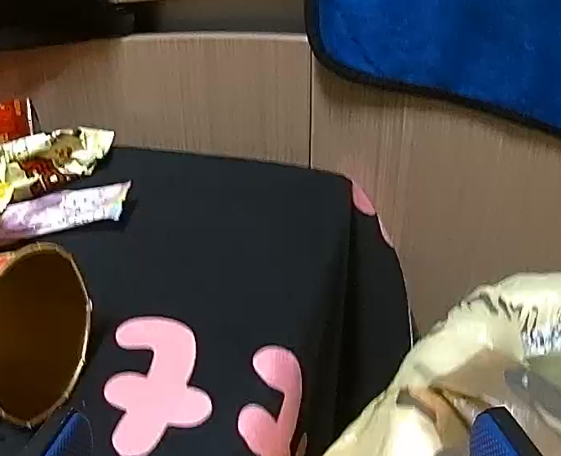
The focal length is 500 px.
> Is point column 478, row 366 less than 290 mm from the camera? Write 1 for yes and 0 for no.
1
> So how far away from us is point column 468, row 63 in this picture?
296 mm.
> camera to point column 120, row 234 longer than camera to point column 160, row 90? Write 1 for yes and 0 for no.
0
> camera to point column 450, row 96 distance pls
312 mm.
